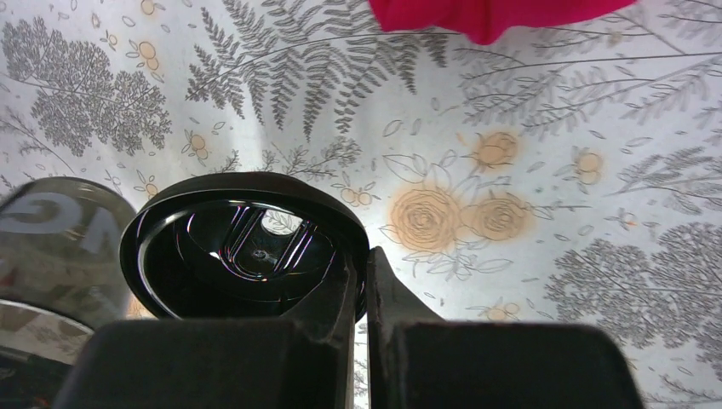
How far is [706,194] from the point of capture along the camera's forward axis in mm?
173

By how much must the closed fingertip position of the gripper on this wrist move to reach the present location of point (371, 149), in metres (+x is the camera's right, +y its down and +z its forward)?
(0.005, -0.052, 0.060)

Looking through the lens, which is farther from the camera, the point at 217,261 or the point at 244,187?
the point at 217,261

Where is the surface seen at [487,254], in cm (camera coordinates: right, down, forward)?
(7.2, 2.7, 21.6)

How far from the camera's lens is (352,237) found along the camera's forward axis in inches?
4.88

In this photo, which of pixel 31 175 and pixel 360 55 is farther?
pixel 31 175

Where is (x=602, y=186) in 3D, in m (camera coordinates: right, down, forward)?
(0.120, -0.011, 0.184)

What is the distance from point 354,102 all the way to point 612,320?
19.4 cm

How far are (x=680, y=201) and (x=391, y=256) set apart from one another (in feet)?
0.499

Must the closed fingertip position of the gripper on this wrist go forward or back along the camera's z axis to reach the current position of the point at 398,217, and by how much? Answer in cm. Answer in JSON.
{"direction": "forward", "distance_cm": 7.3}

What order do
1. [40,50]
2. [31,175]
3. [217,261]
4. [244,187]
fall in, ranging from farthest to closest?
1. [31,175]
2. [40,50]
3. [217,261]
4. [244,187]

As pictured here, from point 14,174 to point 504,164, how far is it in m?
0.375

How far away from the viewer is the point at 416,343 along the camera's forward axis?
3.2cm

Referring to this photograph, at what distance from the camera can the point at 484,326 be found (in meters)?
0.033

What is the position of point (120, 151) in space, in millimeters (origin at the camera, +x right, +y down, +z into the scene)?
(-173, -41, 259)

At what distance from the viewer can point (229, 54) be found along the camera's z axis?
20.8 cm

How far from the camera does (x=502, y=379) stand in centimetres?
3.0

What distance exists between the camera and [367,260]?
0.410ft

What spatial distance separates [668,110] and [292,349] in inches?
7.95

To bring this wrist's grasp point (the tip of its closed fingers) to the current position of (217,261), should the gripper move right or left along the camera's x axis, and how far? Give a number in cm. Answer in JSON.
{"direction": "left", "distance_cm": 5.6}

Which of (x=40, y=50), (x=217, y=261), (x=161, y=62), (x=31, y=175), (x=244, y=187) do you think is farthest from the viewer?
(x=31, y=175)

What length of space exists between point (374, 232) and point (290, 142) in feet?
0.244

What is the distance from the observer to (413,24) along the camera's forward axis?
15.9cm

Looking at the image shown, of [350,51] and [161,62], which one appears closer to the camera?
[350,51]

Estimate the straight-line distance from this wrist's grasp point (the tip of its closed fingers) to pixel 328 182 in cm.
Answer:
8.6

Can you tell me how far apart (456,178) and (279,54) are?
0.118m

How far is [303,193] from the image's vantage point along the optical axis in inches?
4.54
